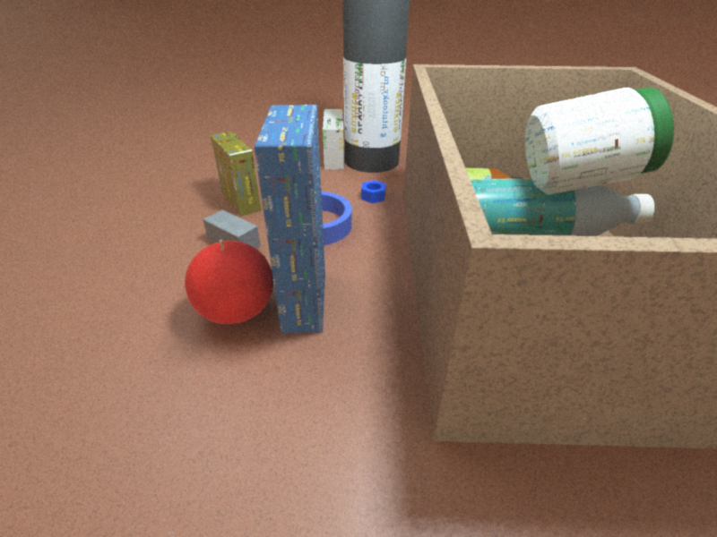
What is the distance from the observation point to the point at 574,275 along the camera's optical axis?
0.219 meters

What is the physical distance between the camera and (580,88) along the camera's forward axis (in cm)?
51.2

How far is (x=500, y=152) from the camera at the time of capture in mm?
563

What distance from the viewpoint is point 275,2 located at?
93.67 inches

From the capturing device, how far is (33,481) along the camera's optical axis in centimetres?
28.9

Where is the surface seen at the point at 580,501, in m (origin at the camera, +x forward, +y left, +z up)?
(0.281, -0.143, -0.151)

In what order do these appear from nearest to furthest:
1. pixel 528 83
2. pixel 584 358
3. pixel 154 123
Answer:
pixel 584 358 < pixel 528 83 < pixel 154 123

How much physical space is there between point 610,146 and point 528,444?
0.242 m

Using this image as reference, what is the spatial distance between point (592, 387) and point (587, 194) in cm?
21.2

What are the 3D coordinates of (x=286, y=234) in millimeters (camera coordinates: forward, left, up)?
(332, 55, 26)

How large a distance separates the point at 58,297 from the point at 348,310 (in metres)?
0.291

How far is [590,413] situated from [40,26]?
225.7 centimetres

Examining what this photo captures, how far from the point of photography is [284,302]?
14.77 inches

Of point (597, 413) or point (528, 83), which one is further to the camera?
point (528, 83)

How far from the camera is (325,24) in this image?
1.789 metres

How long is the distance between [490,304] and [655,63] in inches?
57.16

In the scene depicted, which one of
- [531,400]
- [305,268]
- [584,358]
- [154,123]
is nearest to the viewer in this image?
[584,358]

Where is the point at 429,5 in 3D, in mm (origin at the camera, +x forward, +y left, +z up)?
(2298, -377, 1391)

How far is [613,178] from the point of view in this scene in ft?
1.222

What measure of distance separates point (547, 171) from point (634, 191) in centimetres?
18.7

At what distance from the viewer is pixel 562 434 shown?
12.01 inches

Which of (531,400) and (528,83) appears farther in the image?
(528,83)

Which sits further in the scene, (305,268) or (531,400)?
(305,268)
